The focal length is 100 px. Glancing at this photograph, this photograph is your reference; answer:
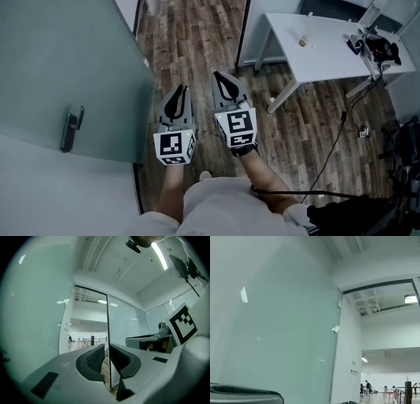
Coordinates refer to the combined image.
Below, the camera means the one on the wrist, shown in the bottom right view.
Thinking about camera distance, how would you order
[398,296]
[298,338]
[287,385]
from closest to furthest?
[287,385] → [298,338] → [398,296]

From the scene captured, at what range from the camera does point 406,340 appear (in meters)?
1.741

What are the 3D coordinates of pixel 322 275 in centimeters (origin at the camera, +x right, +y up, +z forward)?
(9.6, 73.3, 175.8)

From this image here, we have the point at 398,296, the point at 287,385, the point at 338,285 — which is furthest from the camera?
the point at 398,296

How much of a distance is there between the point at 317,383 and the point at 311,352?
1.157 feet

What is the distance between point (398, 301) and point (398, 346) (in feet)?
4.021

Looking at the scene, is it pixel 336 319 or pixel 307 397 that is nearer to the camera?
pixel 307 397

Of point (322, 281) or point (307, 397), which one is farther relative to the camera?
point (322, 281)

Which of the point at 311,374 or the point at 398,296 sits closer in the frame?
the point at 311,374

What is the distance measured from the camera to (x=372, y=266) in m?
1.337

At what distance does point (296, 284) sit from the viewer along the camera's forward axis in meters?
1.287

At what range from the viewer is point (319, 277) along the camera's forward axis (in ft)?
5.523

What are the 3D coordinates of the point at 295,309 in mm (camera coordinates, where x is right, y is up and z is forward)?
(-206, 112, 1190)

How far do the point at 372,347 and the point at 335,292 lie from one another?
1.734 metres

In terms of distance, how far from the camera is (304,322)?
4.025ft

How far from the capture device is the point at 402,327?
1.969 meters

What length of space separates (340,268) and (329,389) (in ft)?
6.200

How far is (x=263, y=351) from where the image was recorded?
0.823 m

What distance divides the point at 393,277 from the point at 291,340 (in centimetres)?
132.3

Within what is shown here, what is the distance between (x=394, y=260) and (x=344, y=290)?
0.864 metres

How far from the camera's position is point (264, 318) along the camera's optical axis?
3.000 ft

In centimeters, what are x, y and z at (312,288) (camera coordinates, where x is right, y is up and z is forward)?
(-4.6, 42.6, 148.4)

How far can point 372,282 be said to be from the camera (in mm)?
1158
